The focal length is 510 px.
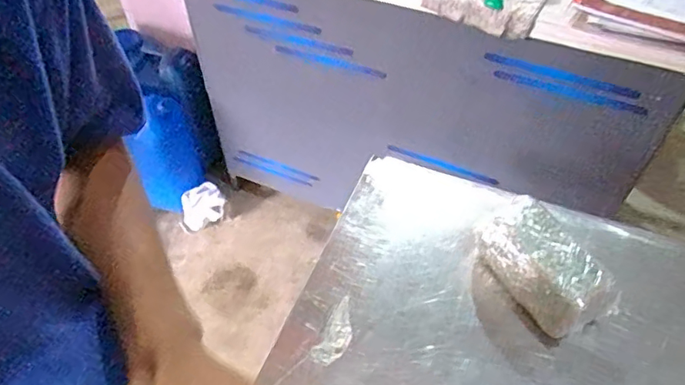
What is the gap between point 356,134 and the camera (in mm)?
1387

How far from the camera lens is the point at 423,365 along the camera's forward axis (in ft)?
2.014

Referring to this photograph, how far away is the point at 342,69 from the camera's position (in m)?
1.230

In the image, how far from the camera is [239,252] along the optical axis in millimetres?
1621

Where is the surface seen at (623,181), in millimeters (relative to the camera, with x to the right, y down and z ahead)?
(573, -23, 1045)

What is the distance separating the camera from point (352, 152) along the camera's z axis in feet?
4.717

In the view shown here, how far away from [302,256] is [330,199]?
210 millimetres

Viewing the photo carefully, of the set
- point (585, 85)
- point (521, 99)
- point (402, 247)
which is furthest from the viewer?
point (521, 99)

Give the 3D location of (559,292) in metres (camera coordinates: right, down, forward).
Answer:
(0.251, 0.116, 0.591)

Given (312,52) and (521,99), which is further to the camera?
(312,52)

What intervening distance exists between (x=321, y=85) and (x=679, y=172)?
1303mm

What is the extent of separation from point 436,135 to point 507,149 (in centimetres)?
18.1

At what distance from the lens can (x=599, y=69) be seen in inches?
35.59

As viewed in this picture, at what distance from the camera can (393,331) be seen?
25.14 inches

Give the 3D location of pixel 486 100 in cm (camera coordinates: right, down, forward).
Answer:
(30.5, -19.4, 108.2)

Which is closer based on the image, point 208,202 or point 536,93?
point 536,93

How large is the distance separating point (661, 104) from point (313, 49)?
72.7cm

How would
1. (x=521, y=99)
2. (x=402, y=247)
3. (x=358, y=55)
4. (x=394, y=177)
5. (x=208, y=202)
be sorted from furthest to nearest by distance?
1. (x=208, y=202)
2. (x=358, y=55)
3. (x=521, y=99)
4. (x=394, y=177)
5. (x=402, y=247)

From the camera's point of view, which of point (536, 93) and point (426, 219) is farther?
point (536, 93)

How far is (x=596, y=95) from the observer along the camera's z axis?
939 mm

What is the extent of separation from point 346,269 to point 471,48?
0.551 m

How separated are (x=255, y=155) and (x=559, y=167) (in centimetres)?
90.8

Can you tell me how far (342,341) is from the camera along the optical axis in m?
0.632
